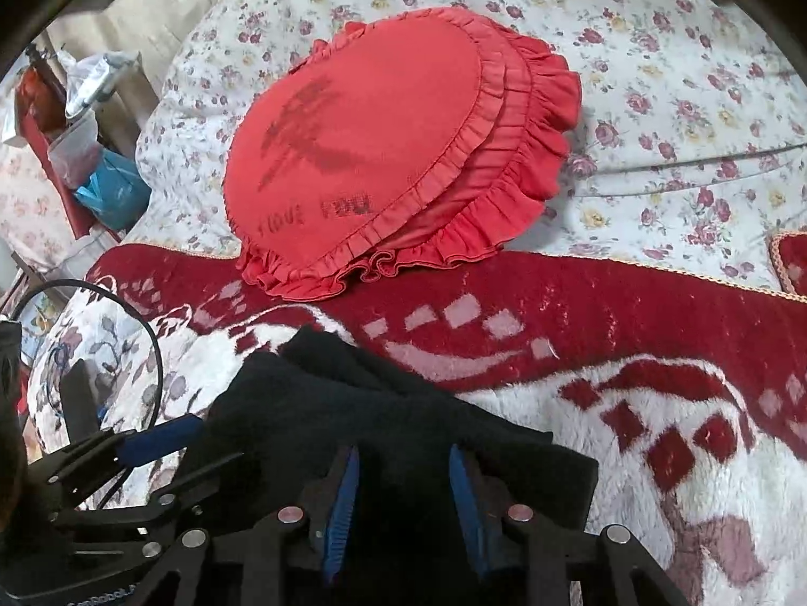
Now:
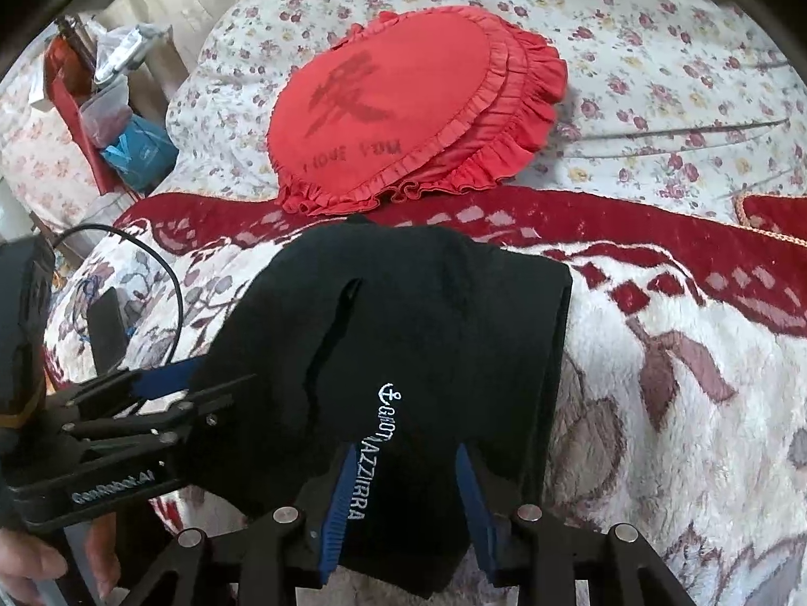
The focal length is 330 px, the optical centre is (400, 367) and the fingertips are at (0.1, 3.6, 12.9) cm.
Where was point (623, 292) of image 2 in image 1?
[662, 450]
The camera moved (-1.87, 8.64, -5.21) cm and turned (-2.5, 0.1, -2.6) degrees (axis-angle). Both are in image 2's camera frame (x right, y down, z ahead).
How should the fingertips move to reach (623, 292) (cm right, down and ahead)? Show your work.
In image 1: (662, 450)
Lens distortion: too large to triangulate
Estimated depth: about 16.7 cm
Right of the camera: about 13.9 cm
Down from the camera: about -4.7 cm
Offset = (right, down, depth) - fingertips = (13.9, -4.7, 16.7) - (0.1, 3.6, 12.9) = (13.8, -8.3, 3.8) cm
Between the fingers? no
